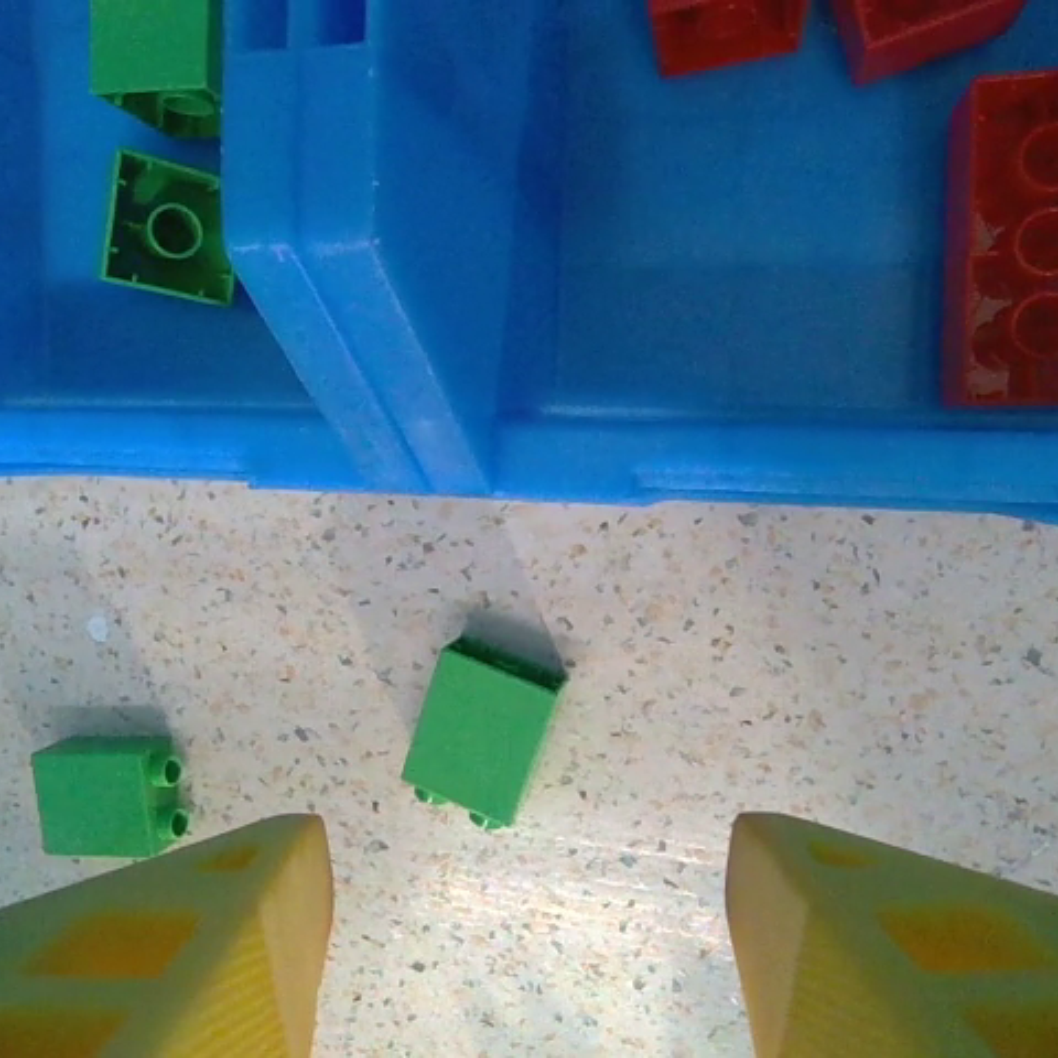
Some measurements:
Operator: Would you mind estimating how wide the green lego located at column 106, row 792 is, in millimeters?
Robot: Maybe 41 millimeters.
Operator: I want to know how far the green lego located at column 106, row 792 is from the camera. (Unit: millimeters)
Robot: 247 millimeters or so.
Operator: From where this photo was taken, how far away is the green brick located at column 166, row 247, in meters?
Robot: Around 0.217 meters.
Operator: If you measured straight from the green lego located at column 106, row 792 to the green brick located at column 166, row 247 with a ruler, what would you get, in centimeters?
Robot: My estimate is 15.3 centimeters.
